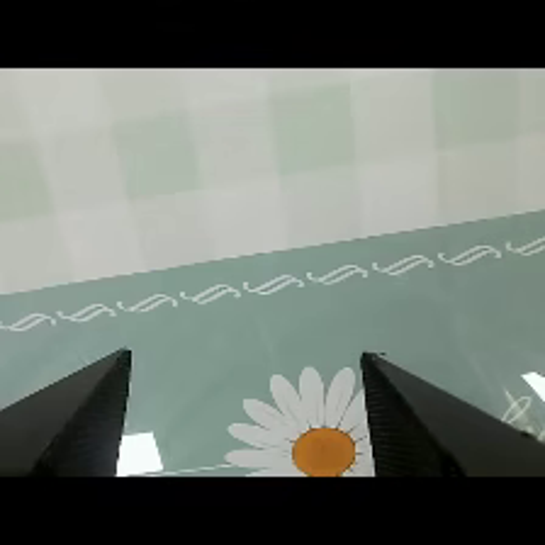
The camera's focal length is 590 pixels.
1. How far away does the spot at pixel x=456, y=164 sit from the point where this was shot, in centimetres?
28cm
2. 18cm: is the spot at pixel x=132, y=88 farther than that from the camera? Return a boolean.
true
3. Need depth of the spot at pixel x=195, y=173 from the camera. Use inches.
11in
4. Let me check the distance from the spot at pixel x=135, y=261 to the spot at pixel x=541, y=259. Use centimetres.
21cm
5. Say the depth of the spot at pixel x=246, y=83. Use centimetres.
27cm
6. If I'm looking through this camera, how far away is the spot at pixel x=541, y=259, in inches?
12in
